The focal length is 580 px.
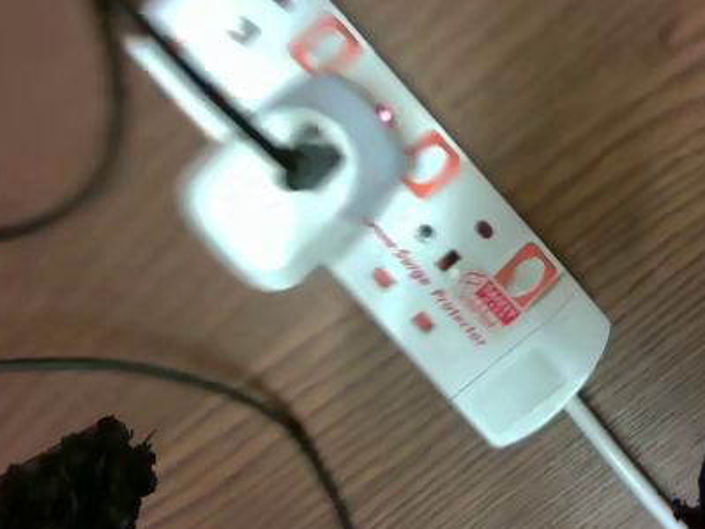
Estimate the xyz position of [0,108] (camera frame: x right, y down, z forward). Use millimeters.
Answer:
(-143, -64, 252)

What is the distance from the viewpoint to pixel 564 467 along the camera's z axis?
9.42 inches

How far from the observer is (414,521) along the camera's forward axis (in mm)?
255

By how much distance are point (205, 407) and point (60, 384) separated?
0.066 meters

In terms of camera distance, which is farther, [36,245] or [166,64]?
[36,245]

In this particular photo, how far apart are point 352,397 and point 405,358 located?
2.9 cm

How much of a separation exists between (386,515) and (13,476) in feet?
0.681

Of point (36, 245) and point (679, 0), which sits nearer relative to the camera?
point (679, 0)

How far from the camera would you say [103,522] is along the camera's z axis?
0.091m

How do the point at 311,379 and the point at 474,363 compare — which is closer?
the point at 474,363

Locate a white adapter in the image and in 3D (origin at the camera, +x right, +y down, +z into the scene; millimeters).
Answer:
[264,211], at (-27, -17, 182)

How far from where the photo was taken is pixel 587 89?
21.0 cm

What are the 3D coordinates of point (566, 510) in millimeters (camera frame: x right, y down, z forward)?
(93, 107, 243)

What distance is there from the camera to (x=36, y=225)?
259 mm

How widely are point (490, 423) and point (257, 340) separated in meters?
0.103

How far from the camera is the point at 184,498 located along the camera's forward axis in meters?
0.272

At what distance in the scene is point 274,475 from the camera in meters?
0.262

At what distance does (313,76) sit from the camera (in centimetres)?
17.6
